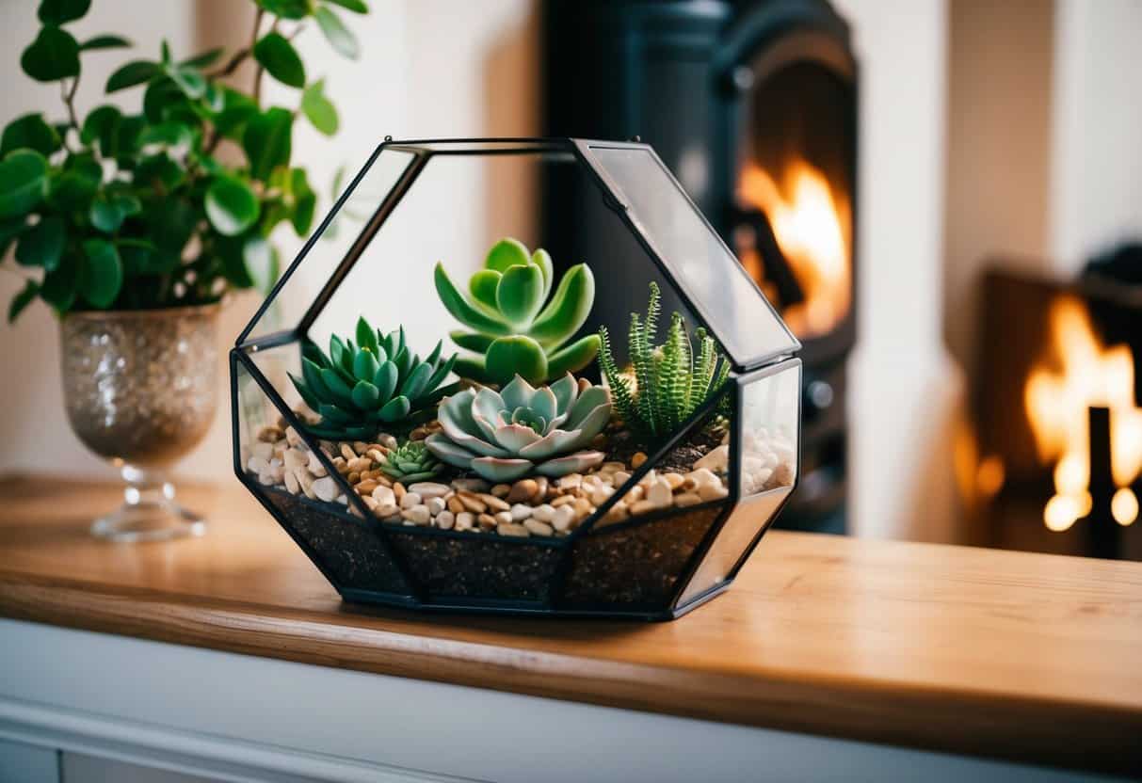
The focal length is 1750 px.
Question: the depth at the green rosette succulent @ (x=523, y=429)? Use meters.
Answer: 0.751 m

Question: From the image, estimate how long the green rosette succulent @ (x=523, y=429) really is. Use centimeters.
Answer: 8.0 cm

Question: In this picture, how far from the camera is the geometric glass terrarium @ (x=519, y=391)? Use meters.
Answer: 0.775 m

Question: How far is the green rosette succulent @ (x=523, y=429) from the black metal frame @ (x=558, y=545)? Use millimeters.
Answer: 55 mm

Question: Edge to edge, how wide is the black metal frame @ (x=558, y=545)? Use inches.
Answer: 9.2 in

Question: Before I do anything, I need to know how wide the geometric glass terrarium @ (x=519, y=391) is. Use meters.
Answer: 0.251 m

